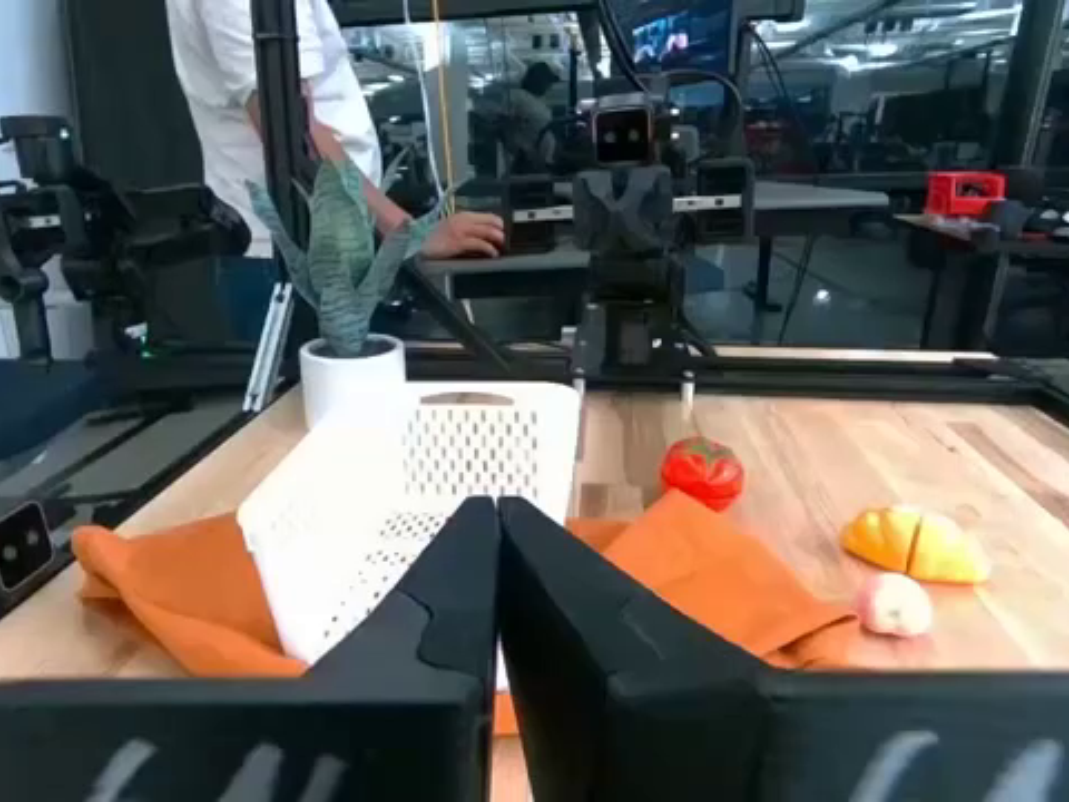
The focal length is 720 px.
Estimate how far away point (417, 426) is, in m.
0.485
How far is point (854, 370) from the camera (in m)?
0.742
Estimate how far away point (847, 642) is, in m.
0.337
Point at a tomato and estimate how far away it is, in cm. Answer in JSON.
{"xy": [700, 471], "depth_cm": 47.4}
